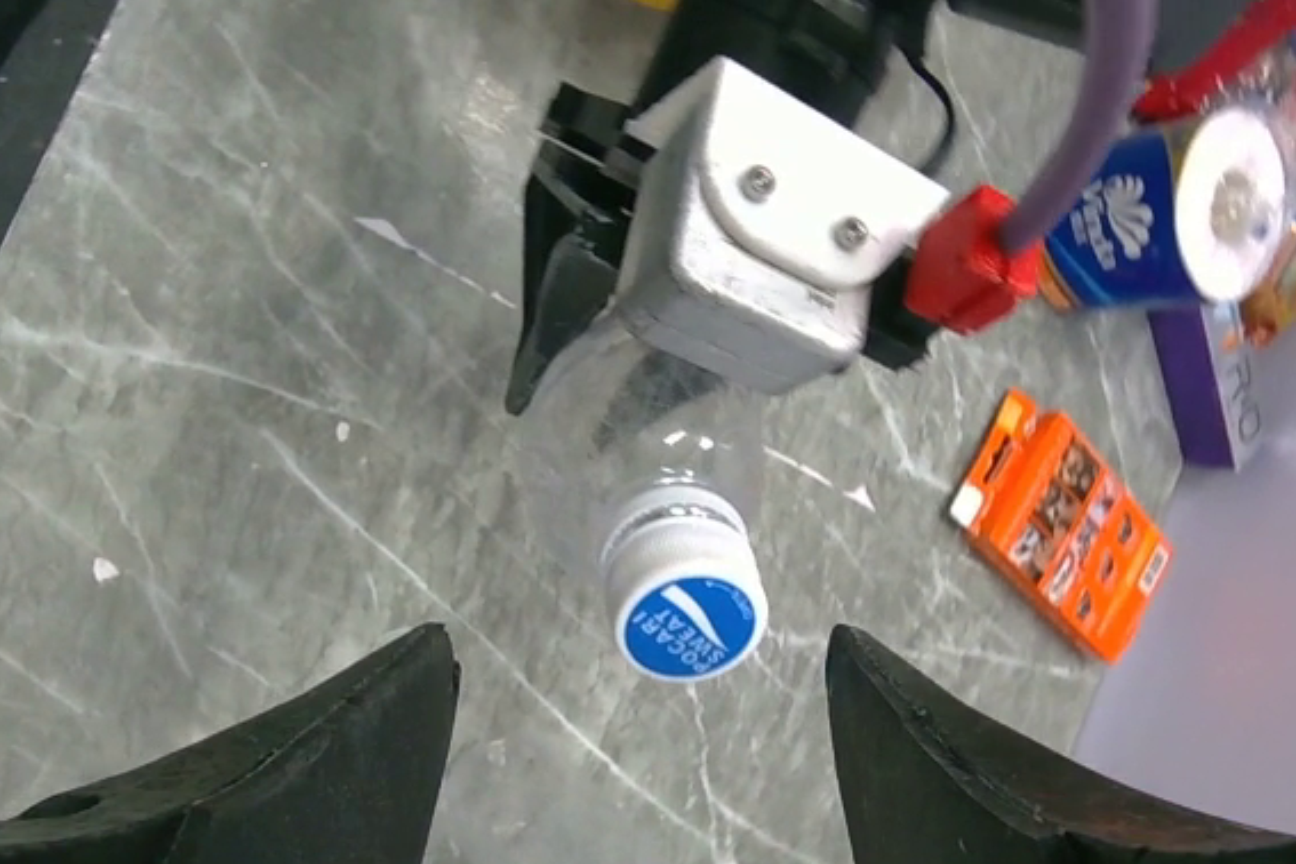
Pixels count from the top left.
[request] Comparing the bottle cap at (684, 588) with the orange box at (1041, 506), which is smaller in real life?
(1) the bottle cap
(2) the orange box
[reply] (1) the bottle cap
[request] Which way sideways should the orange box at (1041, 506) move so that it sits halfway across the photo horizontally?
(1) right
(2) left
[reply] (2) left
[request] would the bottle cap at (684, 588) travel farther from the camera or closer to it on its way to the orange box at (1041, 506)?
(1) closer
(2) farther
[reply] (2) farther
